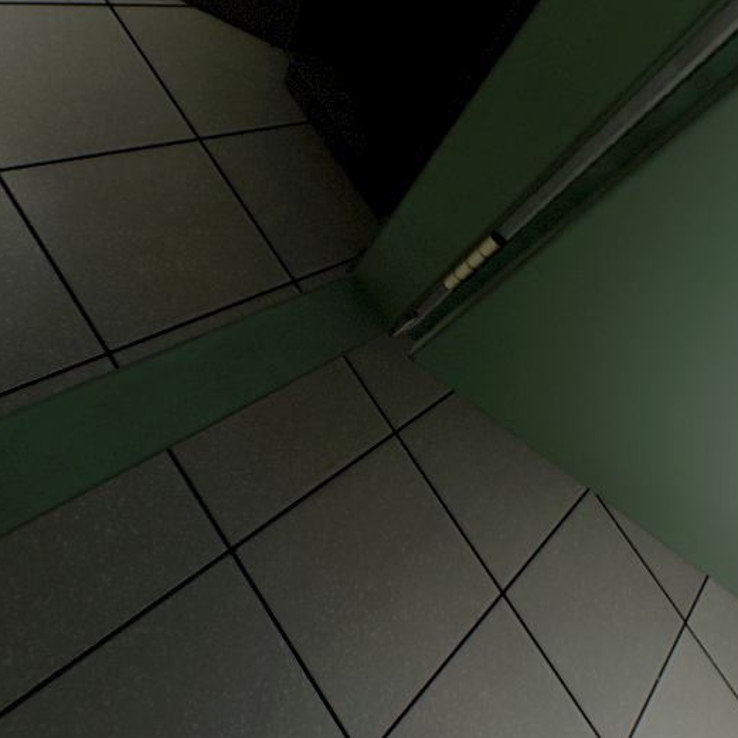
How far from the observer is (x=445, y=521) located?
46.3 inches

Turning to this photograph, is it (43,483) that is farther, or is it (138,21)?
(138,21)

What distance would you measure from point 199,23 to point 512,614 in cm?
200

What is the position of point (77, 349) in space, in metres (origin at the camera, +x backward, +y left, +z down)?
(-0.97, 0.62, -0.04)

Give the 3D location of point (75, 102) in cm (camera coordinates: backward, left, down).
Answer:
(-120, 76, -69)

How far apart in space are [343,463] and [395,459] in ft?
0.49

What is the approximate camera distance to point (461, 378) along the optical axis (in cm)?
126

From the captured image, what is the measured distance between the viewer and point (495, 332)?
108 cm

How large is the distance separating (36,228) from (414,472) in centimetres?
106

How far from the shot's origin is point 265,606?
0.92 meters

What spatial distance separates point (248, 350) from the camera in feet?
3.61

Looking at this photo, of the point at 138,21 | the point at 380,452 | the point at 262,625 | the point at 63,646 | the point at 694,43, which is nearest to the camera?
the point at 694,43

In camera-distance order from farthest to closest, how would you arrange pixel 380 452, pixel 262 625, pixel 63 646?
pixel 380 452, pixel 262 625, pixel 63 646

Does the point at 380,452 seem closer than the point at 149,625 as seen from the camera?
No

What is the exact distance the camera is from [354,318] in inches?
50.1

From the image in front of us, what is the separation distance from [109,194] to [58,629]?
37.9 inches

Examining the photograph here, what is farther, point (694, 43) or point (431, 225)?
point (431, 225)

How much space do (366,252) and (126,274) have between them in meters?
0.60

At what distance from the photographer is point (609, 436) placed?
1.17 metres

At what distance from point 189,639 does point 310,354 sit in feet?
2.19

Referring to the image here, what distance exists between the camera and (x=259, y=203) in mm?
1322

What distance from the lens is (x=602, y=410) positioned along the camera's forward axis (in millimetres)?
1114

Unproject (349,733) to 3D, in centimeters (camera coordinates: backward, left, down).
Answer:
(-90, 4, 74)
